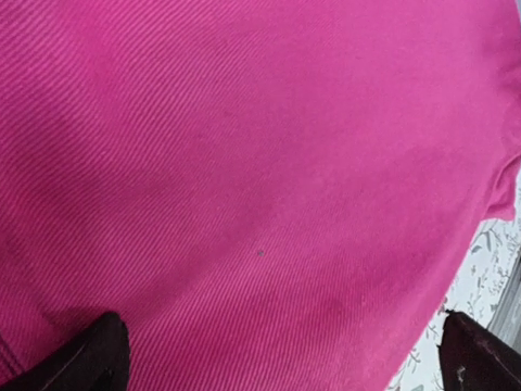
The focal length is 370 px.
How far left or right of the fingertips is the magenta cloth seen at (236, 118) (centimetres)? Roughly 1.6 centimetres left for the magenta cloth seen at (236, 118).
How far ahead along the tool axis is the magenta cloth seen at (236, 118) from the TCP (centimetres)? About 5.2 centimetres.
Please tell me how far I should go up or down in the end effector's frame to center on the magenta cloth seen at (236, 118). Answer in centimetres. The TCP, moving up or down in the end effector's frame to center on the magenta cloth seen at (236, 118), needs to go 4.4 centimetres up.
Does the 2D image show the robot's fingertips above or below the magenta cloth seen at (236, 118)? In the 2D image, the robot's fingertips are below the magenta cloth seen at (236, 118).
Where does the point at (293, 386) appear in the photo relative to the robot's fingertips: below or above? The point at (293, 386) appears below the robot's fingertips in the photo.
